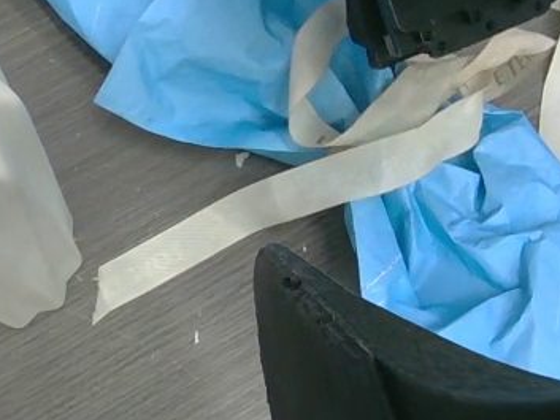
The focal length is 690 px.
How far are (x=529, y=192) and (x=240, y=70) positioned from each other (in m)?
0.153

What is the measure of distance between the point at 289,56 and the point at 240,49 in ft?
0.085

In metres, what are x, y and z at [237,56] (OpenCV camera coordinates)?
(-0.023, -0.080, 0.358)

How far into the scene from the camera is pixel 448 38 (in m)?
0.279

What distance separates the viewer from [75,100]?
39.7 centimetres

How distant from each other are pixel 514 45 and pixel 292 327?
294 millimetres

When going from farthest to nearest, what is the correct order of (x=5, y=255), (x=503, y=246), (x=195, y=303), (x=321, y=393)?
(x=195, y=303), (x=503, y=246), (x=5, y=255), (x=321, y=393)

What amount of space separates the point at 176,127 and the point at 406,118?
0.383ft

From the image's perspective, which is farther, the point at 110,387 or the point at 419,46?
the point at 110,387

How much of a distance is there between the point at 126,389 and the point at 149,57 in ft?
0.577

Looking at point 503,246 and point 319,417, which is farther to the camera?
point 503,246

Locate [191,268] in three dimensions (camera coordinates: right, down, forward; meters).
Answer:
(-0.051, 0.033, 0.384)

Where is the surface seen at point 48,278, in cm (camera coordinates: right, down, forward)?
(-10.6, 3.2, 30.3)

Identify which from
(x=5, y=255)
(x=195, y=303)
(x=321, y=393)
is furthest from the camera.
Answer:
(x=195, y=303)

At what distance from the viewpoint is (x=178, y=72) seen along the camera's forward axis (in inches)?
13.99

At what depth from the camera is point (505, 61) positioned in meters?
0.371

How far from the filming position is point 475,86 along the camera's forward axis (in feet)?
1.229

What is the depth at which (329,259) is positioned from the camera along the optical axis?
400 millimetres

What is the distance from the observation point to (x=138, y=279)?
0.377m

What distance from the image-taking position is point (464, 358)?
92 millimetres

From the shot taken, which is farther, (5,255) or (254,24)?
(254,24)

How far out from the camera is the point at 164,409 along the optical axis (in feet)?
1.187

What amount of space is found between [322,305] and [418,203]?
265mm
